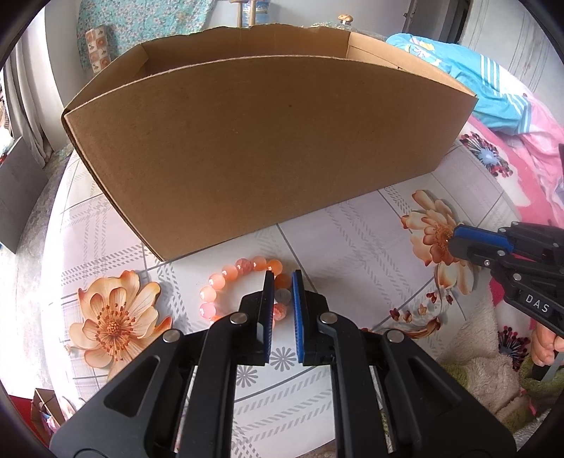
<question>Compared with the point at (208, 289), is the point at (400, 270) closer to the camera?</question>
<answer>no</answer>
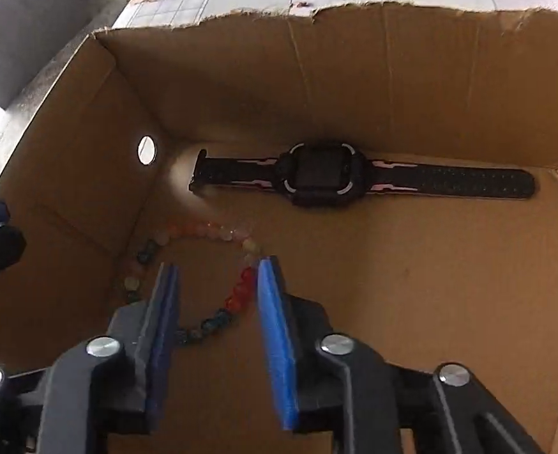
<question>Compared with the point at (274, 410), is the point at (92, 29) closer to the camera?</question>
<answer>no</answer>
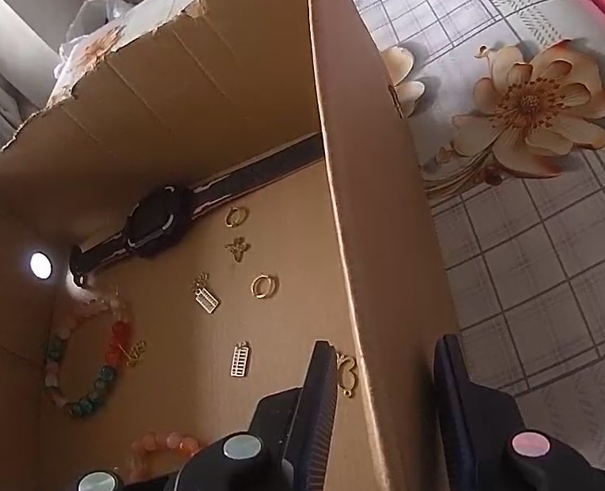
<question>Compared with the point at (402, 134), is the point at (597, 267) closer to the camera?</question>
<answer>yes</answer>
